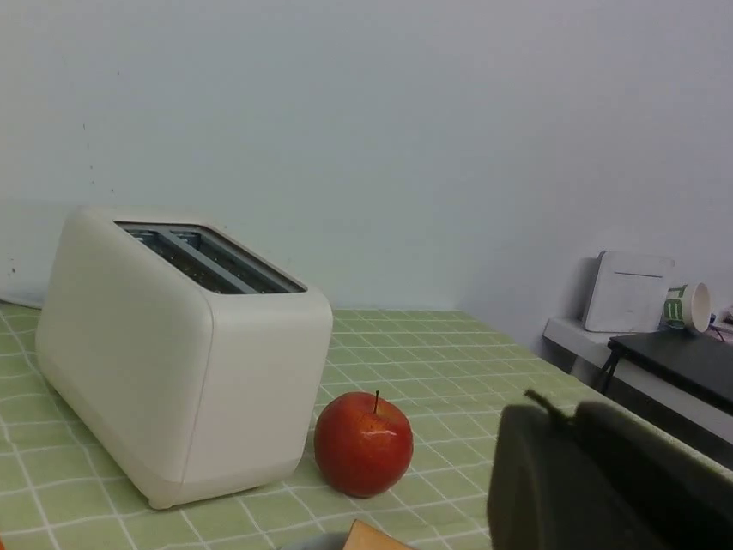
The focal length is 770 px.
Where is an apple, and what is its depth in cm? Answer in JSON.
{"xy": [362, 427], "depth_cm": 60.9}
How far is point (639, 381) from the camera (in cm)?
127.1
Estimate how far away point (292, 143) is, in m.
0.912
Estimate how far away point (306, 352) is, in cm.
54.6
